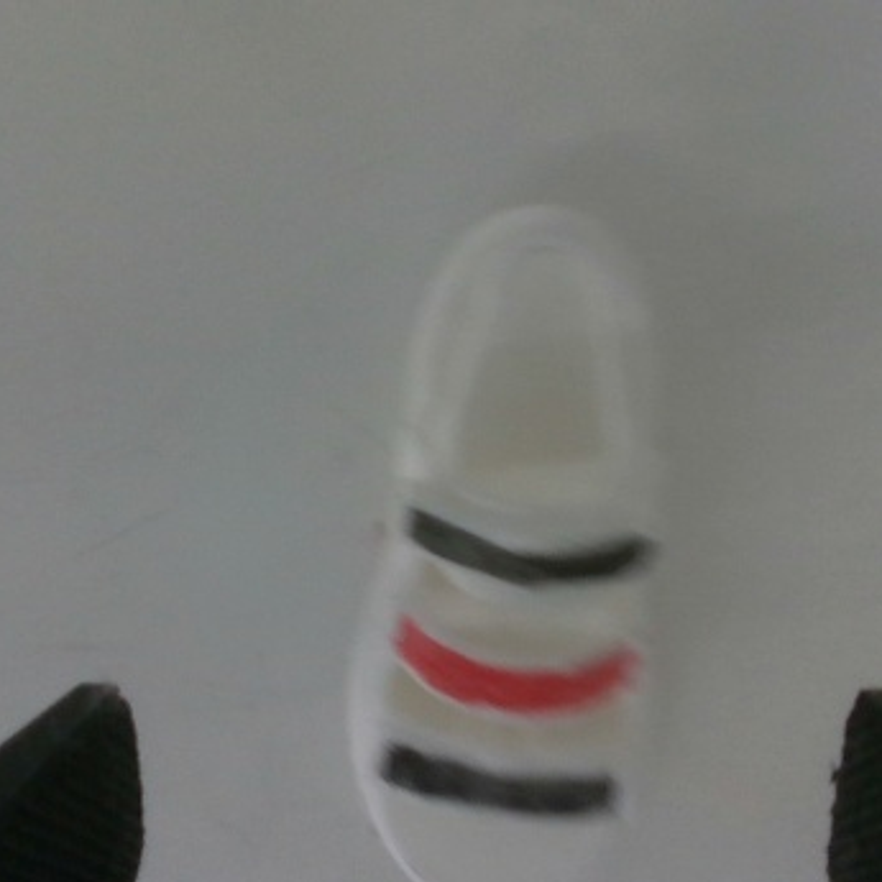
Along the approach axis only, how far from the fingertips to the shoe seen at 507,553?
88 mm forward.
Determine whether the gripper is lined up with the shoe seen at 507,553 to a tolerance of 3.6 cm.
Yes
